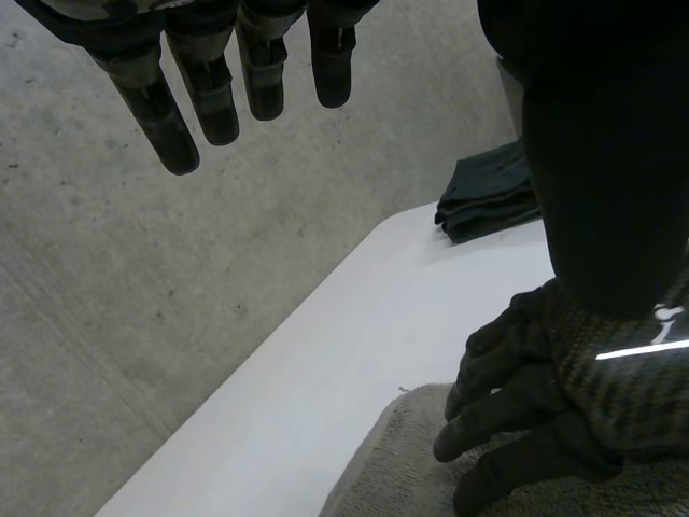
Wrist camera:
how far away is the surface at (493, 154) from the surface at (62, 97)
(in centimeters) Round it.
Roughly 66 cm.
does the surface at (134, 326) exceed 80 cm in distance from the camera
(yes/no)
No.
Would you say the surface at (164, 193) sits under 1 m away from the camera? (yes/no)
Yes.
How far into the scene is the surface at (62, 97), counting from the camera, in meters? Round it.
The camera is 0.60 m from the surface at (62, 97).
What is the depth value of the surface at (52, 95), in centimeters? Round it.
Close to 59 cm.
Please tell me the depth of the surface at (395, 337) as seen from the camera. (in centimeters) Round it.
The depth is 51 cm.
